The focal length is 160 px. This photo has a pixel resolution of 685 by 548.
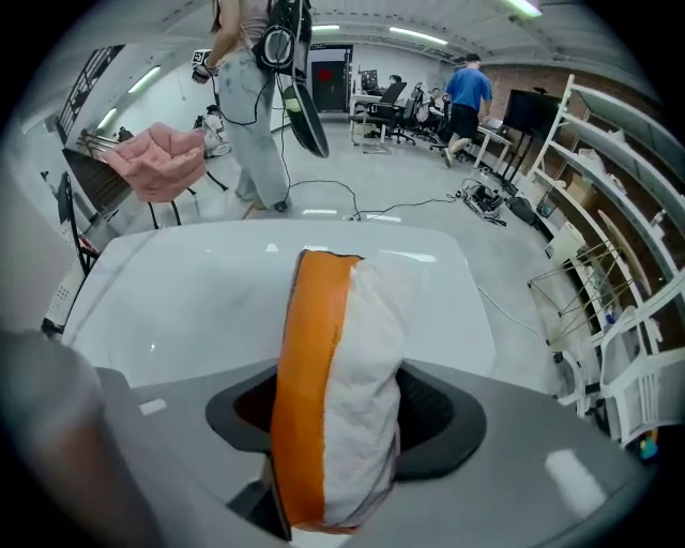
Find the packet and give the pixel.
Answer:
(337, 365)

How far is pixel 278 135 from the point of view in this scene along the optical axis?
98.24 inches

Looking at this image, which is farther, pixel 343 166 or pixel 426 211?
pixel 343 166

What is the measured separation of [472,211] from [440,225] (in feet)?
1.796

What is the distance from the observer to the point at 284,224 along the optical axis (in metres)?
0.230

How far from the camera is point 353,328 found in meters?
0.079

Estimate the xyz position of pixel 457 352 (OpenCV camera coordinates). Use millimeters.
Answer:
(119, 77, 139)

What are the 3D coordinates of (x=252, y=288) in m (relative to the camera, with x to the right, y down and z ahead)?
(-0.105, 0.011, 0.173)

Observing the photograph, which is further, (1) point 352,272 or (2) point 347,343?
(1) point 352,272

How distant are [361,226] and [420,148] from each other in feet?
10.903

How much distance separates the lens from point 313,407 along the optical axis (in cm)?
6.4

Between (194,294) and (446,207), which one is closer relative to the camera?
(194,294)

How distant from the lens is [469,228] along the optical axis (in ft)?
3.198

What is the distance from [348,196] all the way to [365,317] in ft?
3.895

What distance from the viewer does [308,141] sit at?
67.4 centimetres

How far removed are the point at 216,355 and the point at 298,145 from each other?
284.4 cm

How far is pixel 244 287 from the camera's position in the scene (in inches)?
6.80

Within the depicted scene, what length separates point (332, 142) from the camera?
6.704 feet
